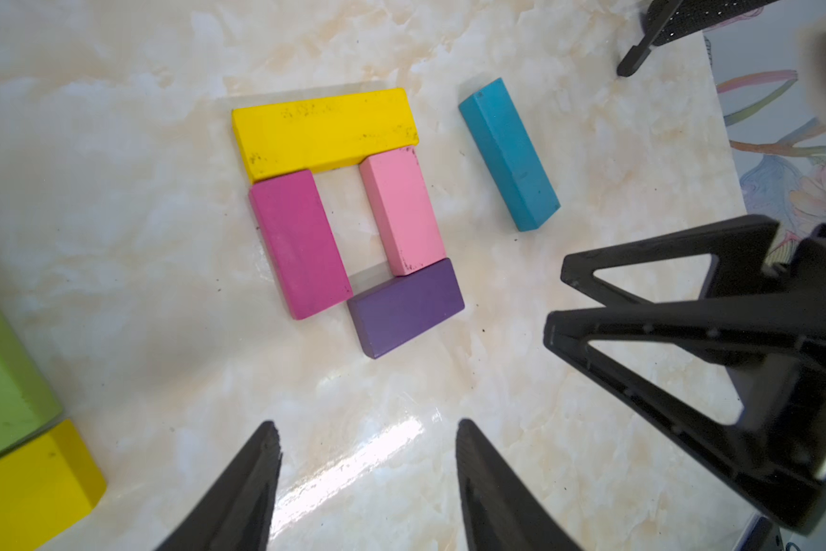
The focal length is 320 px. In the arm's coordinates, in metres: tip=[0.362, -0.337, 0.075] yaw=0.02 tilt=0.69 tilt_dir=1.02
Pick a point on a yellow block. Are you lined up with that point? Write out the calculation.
Yellow block: pixel (28, 496)
Where the gripper would land if lowered straight down: (315, 383)
Gap right in the image ≈ -0.097 m
Gap up in the image ≈ -0.020 m
Image right, in the arm's axes = (cos(yaw), sin(yaw)) = (cos(0.02), sin(0.02)) = (1.000, 0.020)
Image up, in the arm's axes = (-sin(yaw), cos(yaw)) = (-0.020, 1.000)
Move = gap right * image right + gap up * image up = -0.097 * (1.000, 0.020) + (-0.020) * (-0.020, 1.000) = (-0.097, -0.022) m
New position = tip + move = (0.362, -0.337) + (-0.097, -0.022) = (0.265, -0.359) m
Distance to move = sqrt((-0.097)^2 + (-0.022)^2) = 0.099 m
Lined up (within 0.02 m)? 0.099 >= 0.02, so no
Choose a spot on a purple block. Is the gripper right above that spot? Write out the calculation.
Purple block: pixel (407, 305)
Where the gripper would land if lowered straight down: (315, 383)
Gap right in the image ≈ 0.043 m
Gap up in the image ≈ 0.035 m
Image right, in the arm's axes = (cos(yaw), sin(yaw)) = (cos(0.02), sin(0.02)) = (1.000, 0.020)
Image up, in the arm's axes = (-sin(yaw), cos(yaw)) = (-0.020, 1.000)
Move = gap right * image right + gap up * image up = 0.043 * (1.000, 0.020) + 0.035 * (-0.020, 1.000) = (0.042, 0.036) m
New position = tip + move = (0.362, -0.337) + (0.042, 0.036) = (0.404, -0.301) m
Distance to move = sqrt(0.042^2 + 0.036^2) = 0.055 m
Lined up (within 0.02 m)? 0.055 >= 0.02, so no
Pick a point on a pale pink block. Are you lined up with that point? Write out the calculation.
Pale pink block: pixel (391, 170)
Where the gripper would land if lowered straight down: (315, 383)
Gap right in the image ≈ 0.035 m
Gap up in the image ≈ 0.099 m
Image right, in the arm's axes = (cos(yaw), sin(yaw)) = (cos(0.02), sin(0.02)) = (1.000, 0.020)
Image up, in the arm's axes = (-sin(yaw), cos(yaw)) = (-0.020, 1.000)
Move = gap right * image right + gap up * image up = 0.035 * (1.000, 0.020) + 0.099 * (-0.020, 1.000) = (0.033, 0.100) m
New position = tip + move = (0.362, -0.337) + (0.033, 0.100) = (0.395, -0.237) m
Distance to move = sqrt(0.033^2 + 0.100^2) = 0.105 m
Lined up (within 0.02 m)? 0.105 >= 0.02, so no
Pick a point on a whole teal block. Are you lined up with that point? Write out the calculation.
Whole teal block: pixel (489, 111)
Where the gripper would land if lowered straight down: (315, 383)
Gap right in the image ≈ 0.103 m
Gap up in the image ≈ 0.143 m
Image right, in the arm's axes = (cos(yaw), sin(yaw)) = (cos(0.02), sin(0.02)) = (1.000, 0.020)
Image up, in the arm's axes = (-sin(yaw), cos(yaw)) = (-0.020, 1.000)
Move = gap right * image right + gap up * image up = 0.103 * (1.000, 0.020) + 0.143 * (-0.020, 1.000) = (0.100, 0.145) m
New position = tip + move = (0.362, -0.337) + (0.100, 0.145) = (0.462, -0.192) m
Distance to move = sqrt(0.100^2 + 0.145^2) = 0.176 m
Lined up (within 0.02 m)? 0.176 >= 0.02, so no
